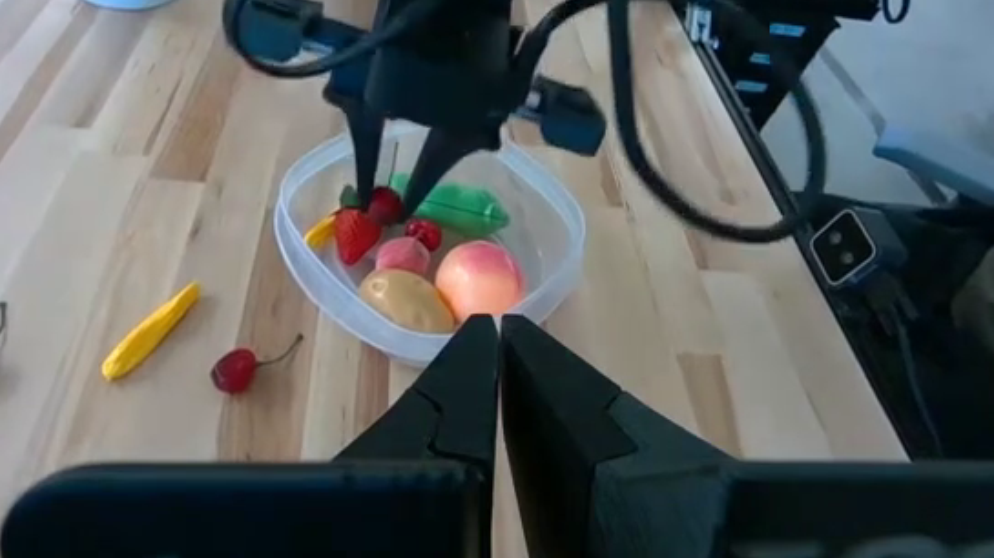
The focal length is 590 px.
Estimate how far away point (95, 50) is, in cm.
47.5
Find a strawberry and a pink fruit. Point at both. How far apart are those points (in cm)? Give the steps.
Strawberry: pixel (358, 228), depth ≈ 36.4 cm
Pink fruit: pixel (402, 254), depth ≈ 35.5 cm
Gap across the image ≈ 3.2 cm
Depth gap = 36.4 - 35.5 = 0.9 cm
Distance = √(gap across the image² + depth gap²) = √(3.2² + 0.9²) = 3.3 cm
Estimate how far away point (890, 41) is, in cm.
262.6
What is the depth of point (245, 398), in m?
0.319
